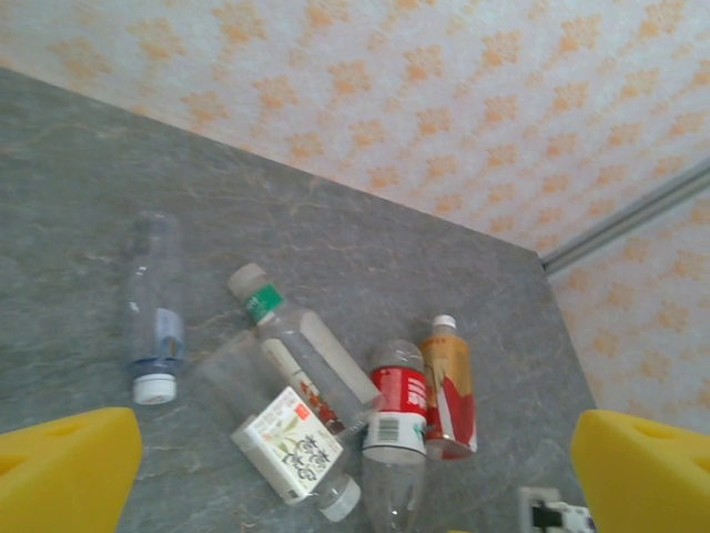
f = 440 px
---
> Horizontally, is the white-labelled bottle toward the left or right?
left
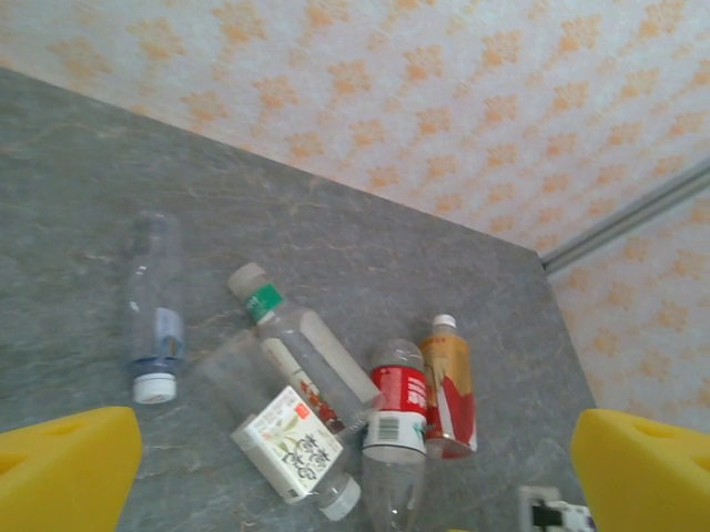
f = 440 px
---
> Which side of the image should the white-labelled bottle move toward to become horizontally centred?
right
